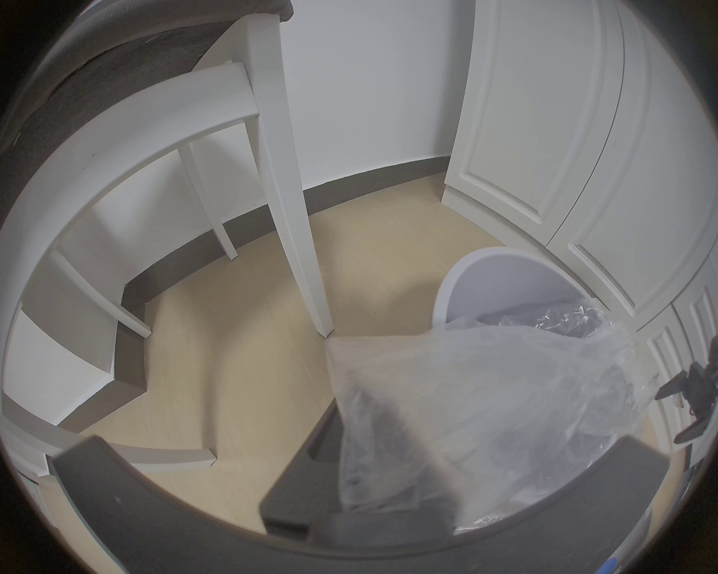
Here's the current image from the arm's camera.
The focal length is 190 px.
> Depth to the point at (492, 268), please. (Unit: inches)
about 7.1 in
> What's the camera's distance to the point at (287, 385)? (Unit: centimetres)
about 31.0 cm
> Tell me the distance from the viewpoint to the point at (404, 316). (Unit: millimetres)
about 396 mm
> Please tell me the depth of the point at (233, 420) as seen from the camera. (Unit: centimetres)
about 26.3 cm
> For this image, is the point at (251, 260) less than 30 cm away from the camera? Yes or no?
no
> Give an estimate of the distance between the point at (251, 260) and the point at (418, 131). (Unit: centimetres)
about 78.1 cm
